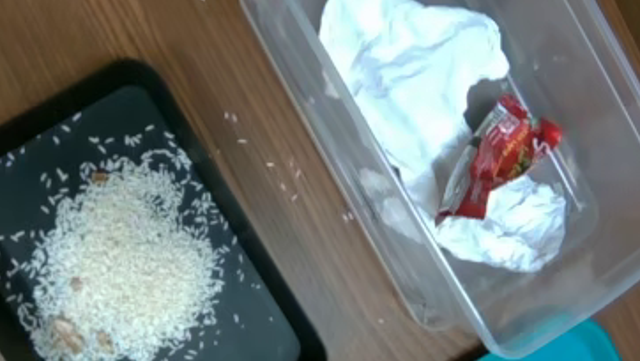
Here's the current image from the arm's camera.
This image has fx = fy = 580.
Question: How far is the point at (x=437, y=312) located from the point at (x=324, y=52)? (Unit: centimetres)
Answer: Roughly 23.1 cm in a straight line.

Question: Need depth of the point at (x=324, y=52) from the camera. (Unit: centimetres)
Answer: About 37.1 cm.

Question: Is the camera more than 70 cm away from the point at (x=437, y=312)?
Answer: no

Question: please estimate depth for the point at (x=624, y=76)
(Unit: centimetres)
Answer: The point at (x=624, y=76) sits about 41.8 cm away.

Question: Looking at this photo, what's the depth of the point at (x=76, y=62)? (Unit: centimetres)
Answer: Roughly 40.9 cm from the viewpoint.

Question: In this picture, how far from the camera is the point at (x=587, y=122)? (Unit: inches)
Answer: I'd estimate 18.3 in.

